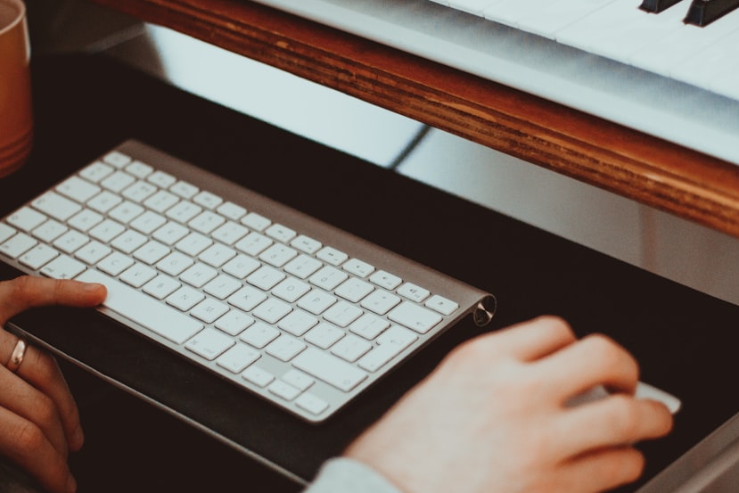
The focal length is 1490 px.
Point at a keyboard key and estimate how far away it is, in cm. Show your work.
Position in the image: (144, 309)
Endpoints: (78, 275), (193, 335)
Size in the image = sqrt((193 - 78)**2 + (335 - 275)**2) = 130 px
Actual size ~ 7.9 cm
Depth = focal length * actual size / size in the image = 1490 * 7.9 / 130 = 90.5 cm
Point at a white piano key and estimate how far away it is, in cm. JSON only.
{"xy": [717, 30], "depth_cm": 86.9}
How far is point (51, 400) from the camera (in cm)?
94.9
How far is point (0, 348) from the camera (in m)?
0.92
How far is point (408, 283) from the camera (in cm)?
90.5
